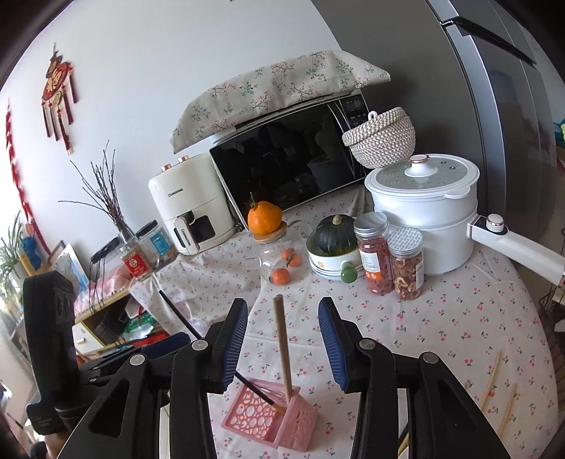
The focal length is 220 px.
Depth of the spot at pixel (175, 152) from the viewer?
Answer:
42.1 cm
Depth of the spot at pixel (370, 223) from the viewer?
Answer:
32.5 cm
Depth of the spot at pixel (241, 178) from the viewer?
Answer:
53.5 cm
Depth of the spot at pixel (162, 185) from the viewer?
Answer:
56.5 cm
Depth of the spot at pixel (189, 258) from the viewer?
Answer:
68.2 cm
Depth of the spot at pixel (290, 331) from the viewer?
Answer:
39.5 cm
